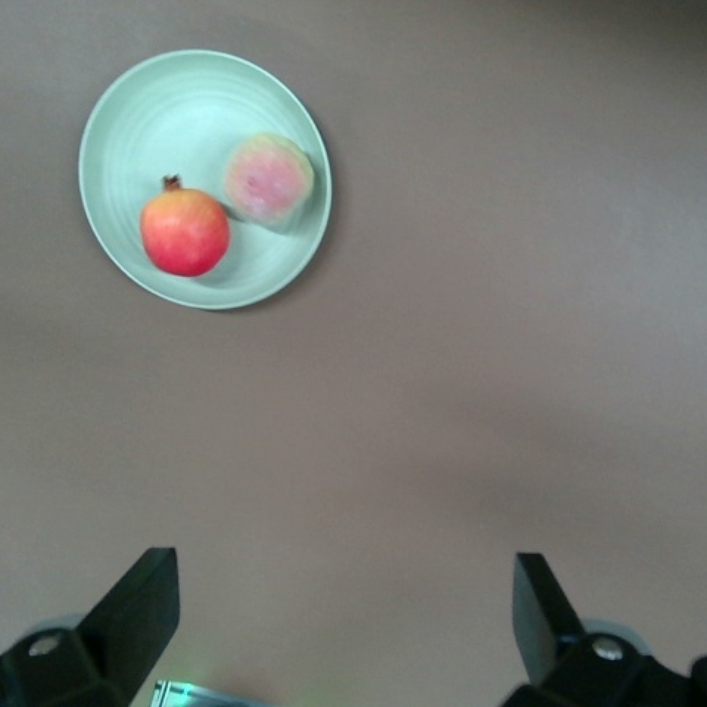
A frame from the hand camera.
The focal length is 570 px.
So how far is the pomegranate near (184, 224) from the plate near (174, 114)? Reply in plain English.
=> Measured point to point, the pomegranate near (184, 224) and the plate near (174, 114) are 0.156 m apart.
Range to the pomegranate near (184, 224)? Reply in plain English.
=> From where the picture was taken, the pomegranate near (184, 224) is about 0.431 m away.
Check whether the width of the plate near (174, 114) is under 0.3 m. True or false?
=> True.
